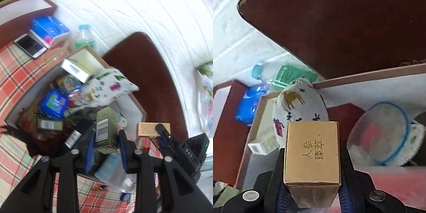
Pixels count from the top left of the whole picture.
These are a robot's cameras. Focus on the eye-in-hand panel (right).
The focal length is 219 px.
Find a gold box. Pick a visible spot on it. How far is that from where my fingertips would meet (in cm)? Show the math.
Where the fingertips would meet: pixel (315, 157), depth ≈ 12.9 cm
Gold box: pixel (312, 157), depth ≈ 9.6 cm
Ahead = object depth − fingertip depth = 9.6 − 12.9 = -3.3 cm
Right of the fingertips ≈ -0.2 cm
Down from the fingertips ≈ -0.9 cm
Total distance = √(ahead² + right² + down²) = √((-3.3)² + (-0.2)² + (-0.9)²) = 3.4 cm
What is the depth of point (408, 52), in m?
0.266
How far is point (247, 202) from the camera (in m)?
0.075
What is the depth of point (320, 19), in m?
0.261
